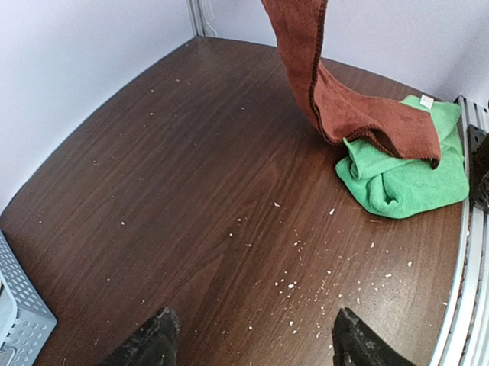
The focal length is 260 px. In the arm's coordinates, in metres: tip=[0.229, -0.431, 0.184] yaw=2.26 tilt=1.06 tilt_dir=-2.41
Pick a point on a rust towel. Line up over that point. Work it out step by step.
Rust towel: pixel (401, 130)
Spot straight below the gripper: (265, 341)
Error right in the image ≈ 0.216 m
Error up in the image ≈ 0.265 m
Image right, in the arm's axes = (cos(yaw), sin(yaw)) = (cos(2.26), sin(2.26)) = (-0.636, 0.772)
Image up, in the arm's axes = (-sin(yaw), cos(yaw)) = (-0.772, -0.636)
Move = error right · image right + error up · image up = 0.216 · (-0.636, 0.772) + 0.265 · (-0.772, -0.636) = (-0.342, -0.002) m
Target = tip + move = (0.229, -0.431) + (-0.342, -0.002) = (-0.113, -0.433) m
Distance to move = √((-0.342)² + (-0.002)²) = 0.342 m
Already lined up (within 0.02 m)? 0.342 ≥ 0.02, so no
